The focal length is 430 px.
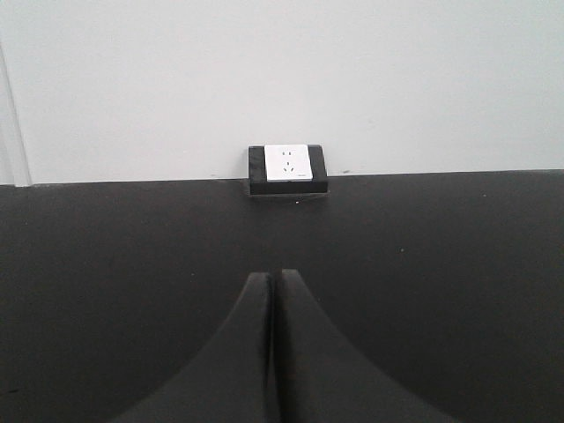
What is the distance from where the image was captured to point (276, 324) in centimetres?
10.8

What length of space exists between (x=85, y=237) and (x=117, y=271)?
0.397ft

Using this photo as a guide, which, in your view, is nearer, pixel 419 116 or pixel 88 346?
pixel 88 346

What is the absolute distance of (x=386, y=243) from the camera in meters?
0.640

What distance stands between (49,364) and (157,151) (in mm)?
493

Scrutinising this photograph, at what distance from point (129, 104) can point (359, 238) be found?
1.591ft

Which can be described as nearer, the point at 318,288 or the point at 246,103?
the point at 318,288

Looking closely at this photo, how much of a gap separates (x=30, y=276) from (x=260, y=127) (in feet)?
1.536

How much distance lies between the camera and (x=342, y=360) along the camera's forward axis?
0.246 feet

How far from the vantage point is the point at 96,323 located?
1.568 feet

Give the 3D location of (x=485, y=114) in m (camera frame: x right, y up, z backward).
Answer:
(0.423, 0.155, -0.875)

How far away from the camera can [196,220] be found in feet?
2.326

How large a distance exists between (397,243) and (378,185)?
227mm

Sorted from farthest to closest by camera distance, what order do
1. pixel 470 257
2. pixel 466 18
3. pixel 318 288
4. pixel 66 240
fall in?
pixel 466 18
pixel 66 240
pixel 470 257
pixel 318 288

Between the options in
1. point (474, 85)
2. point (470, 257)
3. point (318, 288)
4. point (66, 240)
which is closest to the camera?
point (318, 288)

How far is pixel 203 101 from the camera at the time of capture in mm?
820

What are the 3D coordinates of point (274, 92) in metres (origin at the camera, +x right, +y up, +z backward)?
(0.004, 0.189, -0.824)

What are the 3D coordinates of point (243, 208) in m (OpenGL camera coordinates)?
(-0.050, -0.028, -0.753)

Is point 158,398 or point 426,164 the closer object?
point 158,398

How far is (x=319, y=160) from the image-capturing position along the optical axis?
0.836 m

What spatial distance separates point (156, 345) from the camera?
44.8 cm

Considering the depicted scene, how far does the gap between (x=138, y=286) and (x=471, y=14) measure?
729mm

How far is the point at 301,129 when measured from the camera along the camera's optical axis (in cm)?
85.7
